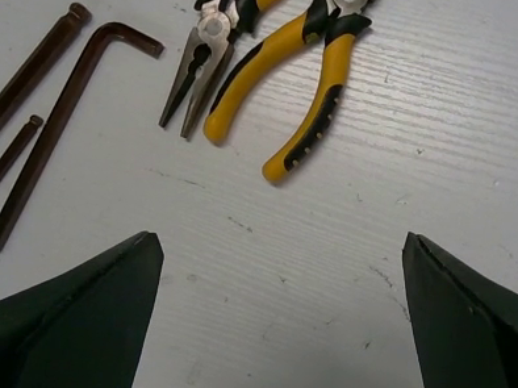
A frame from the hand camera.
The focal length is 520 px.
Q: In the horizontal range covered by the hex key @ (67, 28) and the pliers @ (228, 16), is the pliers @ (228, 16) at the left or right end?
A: Right
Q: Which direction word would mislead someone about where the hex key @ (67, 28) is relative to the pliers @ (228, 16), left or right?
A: Right
